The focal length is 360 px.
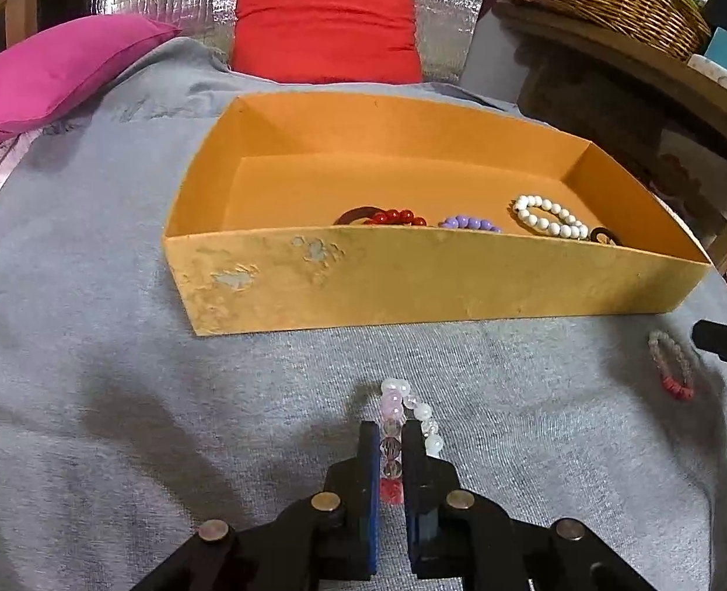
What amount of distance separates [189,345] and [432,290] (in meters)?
0.124

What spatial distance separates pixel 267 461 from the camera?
0.429 ft

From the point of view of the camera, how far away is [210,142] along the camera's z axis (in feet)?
0.639

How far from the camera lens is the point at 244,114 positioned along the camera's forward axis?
0.847ft

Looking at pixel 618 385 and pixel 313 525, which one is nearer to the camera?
pixel 313 525

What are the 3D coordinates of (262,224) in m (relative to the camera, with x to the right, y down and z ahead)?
(-0.066, -0.048, 0.227)

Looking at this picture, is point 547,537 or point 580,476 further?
point 580,476

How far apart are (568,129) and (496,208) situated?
0.862 meters

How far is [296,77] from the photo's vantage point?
58.5 centimetres

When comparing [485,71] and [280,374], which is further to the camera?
[485,71]

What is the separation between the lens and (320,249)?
13.8 centimetres

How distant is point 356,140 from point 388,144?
2.9 centimetres

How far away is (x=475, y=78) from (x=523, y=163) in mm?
773

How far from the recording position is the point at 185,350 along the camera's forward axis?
6.44 inches

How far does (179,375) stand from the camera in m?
0.154

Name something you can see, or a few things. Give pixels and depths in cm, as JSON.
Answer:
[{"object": "orange box", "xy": [443, 283], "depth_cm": 16.3}]

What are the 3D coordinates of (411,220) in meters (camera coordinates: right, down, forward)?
(0.030, -0.047, 0.220)

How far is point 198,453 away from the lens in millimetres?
129
